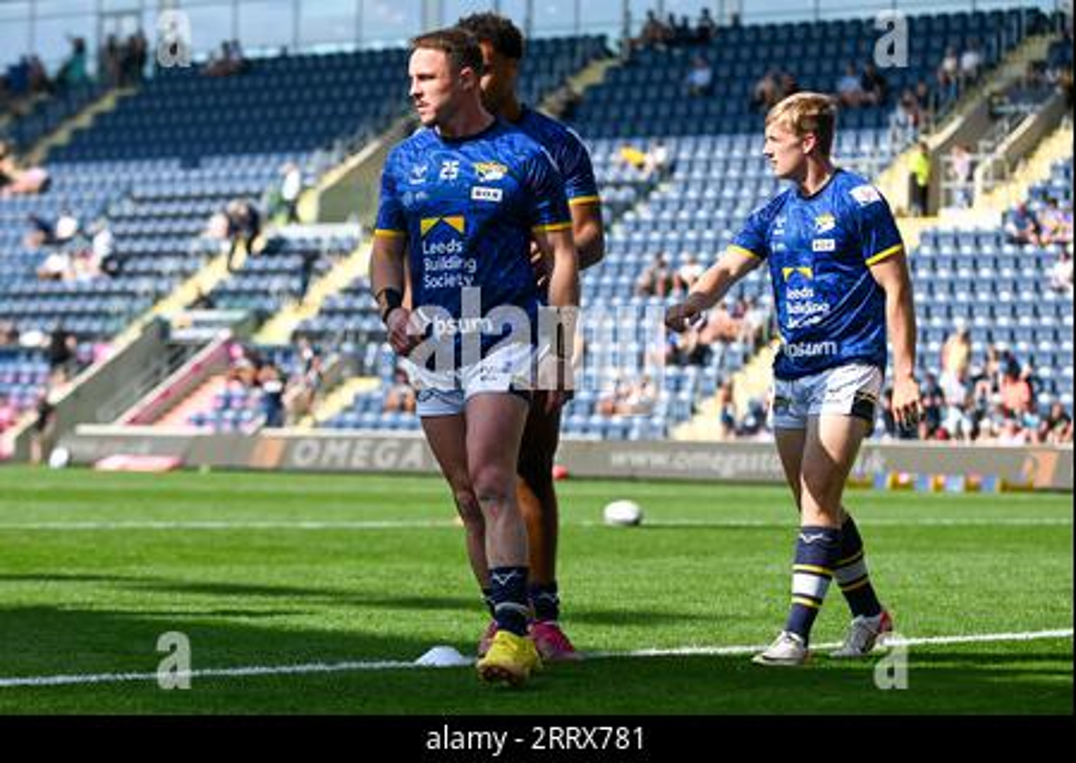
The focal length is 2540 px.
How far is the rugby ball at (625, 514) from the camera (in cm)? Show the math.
Edge pixels: (602, 512), (642, 512)
True size ≈ 36.7 cm
Apparent size = 642 − 602 = 40 px
Distance from the camera = focal length × true size / apparent size = 2540 × 36.7 / 40 = 2330.4 cm
